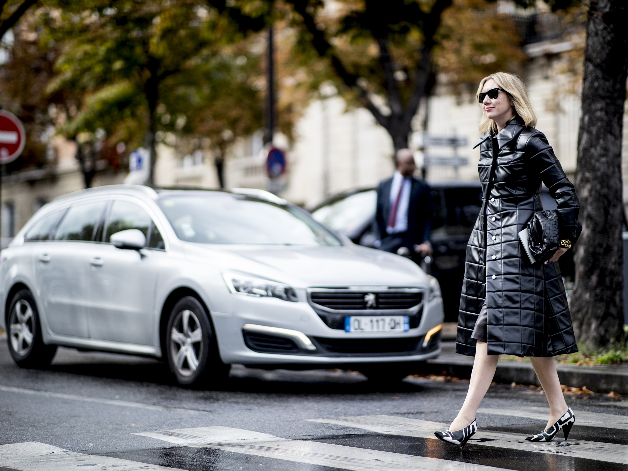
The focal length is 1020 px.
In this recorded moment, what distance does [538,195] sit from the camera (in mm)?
5011

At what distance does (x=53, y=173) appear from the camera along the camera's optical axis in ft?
152

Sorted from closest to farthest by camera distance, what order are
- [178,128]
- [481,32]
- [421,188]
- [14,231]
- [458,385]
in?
[458,385] < [421,188] < [481,32] < [178,128] < [14,231]

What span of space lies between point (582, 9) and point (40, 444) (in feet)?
32.4

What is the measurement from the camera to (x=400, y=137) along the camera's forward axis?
1577cm

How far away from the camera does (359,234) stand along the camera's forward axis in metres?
11.5

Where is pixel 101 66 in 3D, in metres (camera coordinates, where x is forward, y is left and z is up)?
(20.19, 4.18, 3.34)

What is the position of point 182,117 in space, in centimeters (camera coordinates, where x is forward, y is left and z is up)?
(2920, 375, 337)

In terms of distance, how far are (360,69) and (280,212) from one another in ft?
47.8

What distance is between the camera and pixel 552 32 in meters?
26.7

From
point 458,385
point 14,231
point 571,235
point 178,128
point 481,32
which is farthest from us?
point 14,231

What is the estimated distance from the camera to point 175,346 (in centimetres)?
767

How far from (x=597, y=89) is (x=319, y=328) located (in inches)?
130

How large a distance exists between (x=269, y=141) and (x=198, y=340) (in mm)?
14272

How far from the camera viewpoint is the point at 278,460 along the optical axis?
4541mm

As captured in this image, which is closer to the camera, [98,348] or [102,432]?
[102,432]

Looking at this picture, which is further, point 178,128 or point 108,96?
point 178,128

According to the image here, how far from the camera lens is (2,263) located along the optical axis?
10.0 m

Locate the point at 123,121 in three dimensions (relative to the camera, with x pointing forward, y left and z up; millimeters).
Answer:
(26276, 4888, 2933)

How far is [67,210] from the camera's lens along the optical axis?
9.57 m

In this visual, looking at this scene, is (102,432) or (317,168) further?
(317,168)

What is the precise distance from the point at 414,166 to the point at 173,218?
10.1 feet

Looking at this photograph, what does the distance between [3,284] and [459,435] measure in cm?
626
